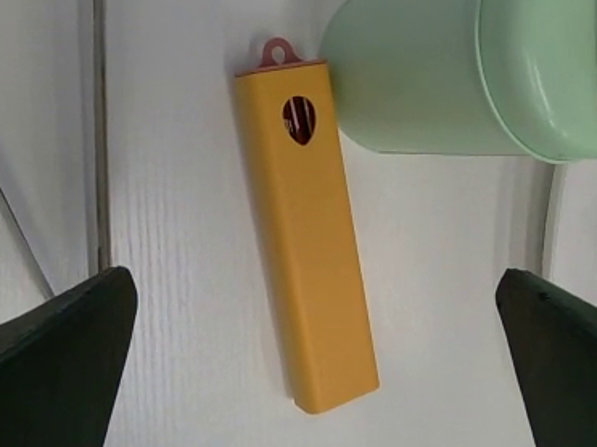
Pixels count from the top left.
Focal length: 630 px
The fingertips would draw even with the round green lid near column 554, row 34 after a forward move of 131 millimeters.
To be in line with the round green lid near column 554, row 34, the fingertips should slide 90 millimeters right.
